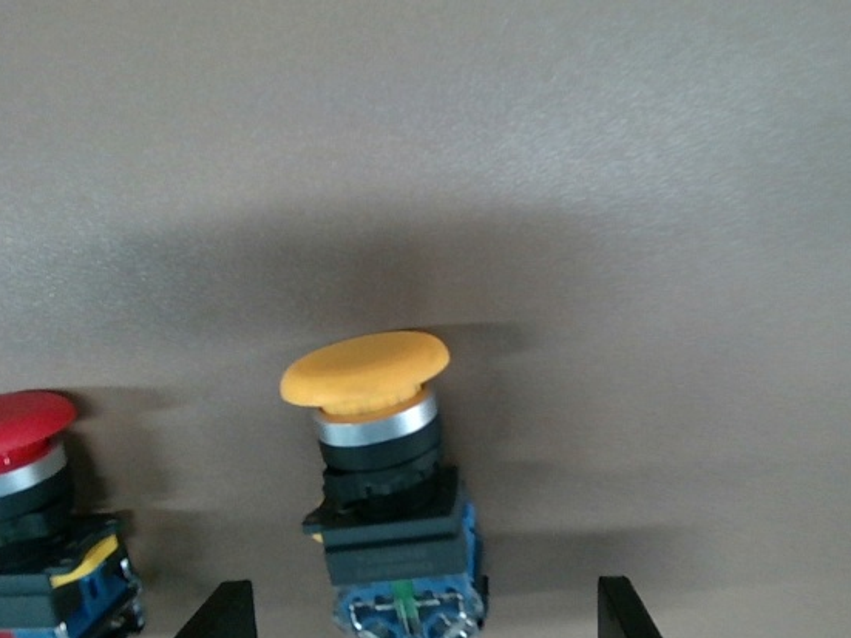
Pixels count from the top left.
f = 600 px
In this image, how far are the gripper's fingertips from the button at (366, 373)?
It measures 67 millimetres.
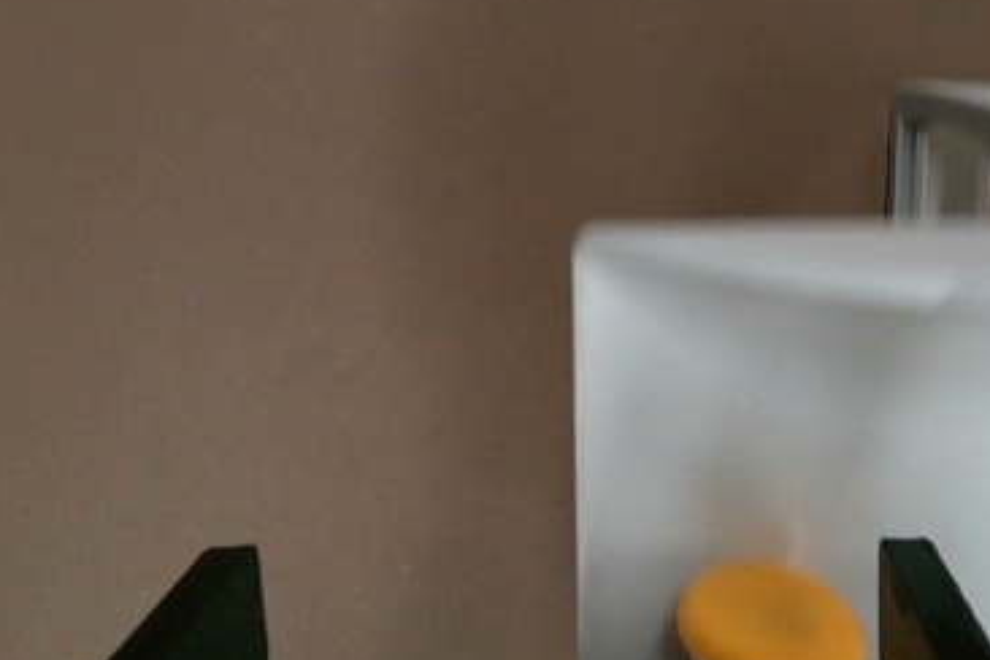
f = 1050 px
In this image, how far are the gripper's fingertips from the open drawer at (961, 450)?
It measures 99 millimetres.
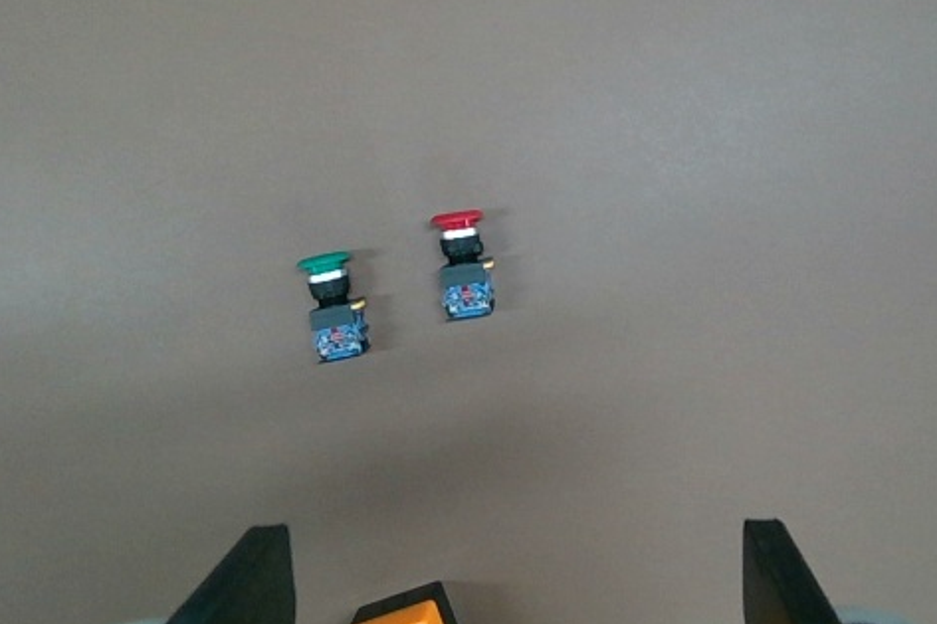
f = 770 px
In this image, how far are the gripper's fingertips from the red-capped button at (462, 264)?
It measures 410 millimetres.
